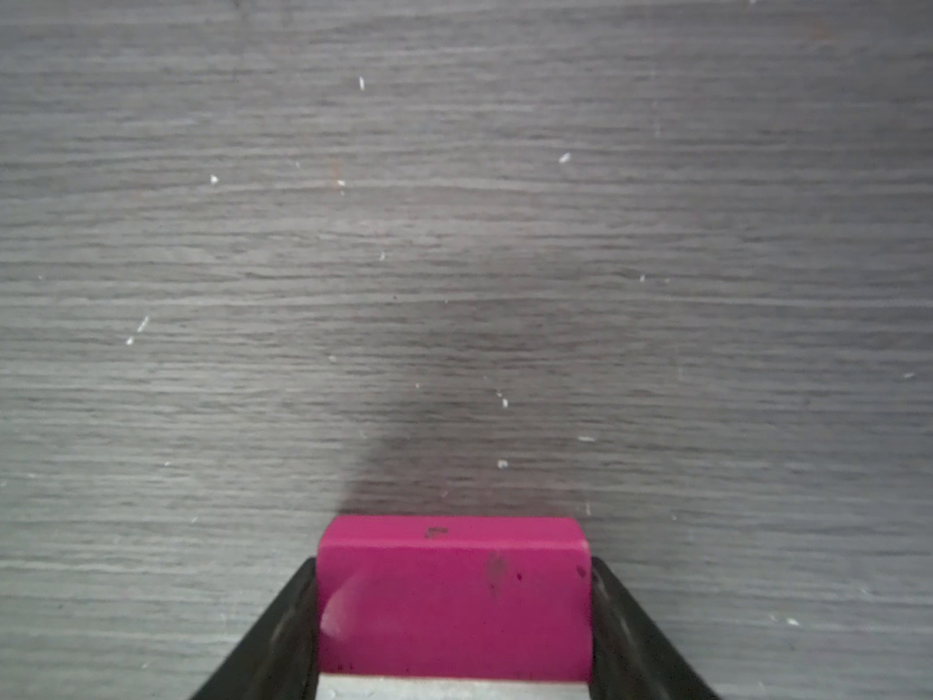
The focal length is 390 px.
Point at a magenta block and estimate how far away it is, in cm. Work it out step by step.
Location: (444, 596)
Opposite edges: (319, 596), (590, 600)
Apparent size = √((590 - 319)² + (600 - 596)²) = 271 px
Actual size ≈ 5.7 cm
Distance = focal length × actual size / apparent size = 390 × 5.7 / 271 = 8.2 cm
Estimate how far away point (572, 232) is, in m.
0.095
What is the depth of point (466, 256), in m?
0.096
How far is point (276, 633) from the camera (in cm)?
6.7
